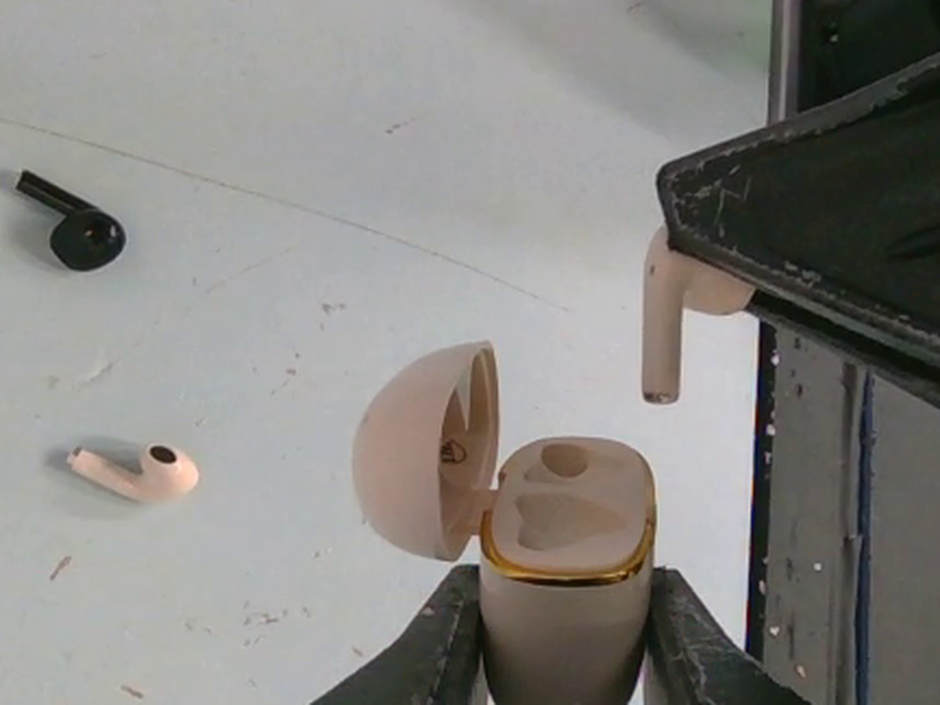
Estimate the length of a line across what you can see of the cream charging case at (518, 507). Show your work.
Real size ≈ 5.0 cm
Edge pixels: (418, 362), (636, 677)
Size in the image = √((636 - 418)² + (677 - 362)²) = 383 px
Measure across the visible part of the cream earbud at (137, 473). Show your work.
Real size ≈ 3.0 cm
Edge pixels: (77, 473), (196, 473)
Size in the image = 196 - 77 = 119 px
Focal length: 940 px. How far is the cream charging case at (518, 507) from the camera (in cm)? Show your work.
Depth = focal length × real size / size in the image = 940 × 5.0 / 383 = 12.3 cm
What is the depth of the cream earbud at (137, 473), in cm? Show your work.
Depth = focal length × real size / size in the image = 940 × 3.0 / 119 = 23.7 cm
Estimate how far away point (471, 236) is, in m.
0.331
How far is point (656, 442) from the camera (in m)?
0.363
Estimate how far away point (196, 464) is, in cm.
26.5
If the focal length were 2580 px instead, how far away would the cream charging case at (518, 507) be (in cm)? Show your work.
Depth = focal length × real size / size in the image = 2580 × 5.0 / 383 = 33.7 cm
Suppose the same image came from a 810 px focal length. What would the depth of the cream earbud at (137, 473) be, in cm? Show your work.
Depth = focal length × real size / size in the image = 810 × 3.0 / 119 = 20.4 cm
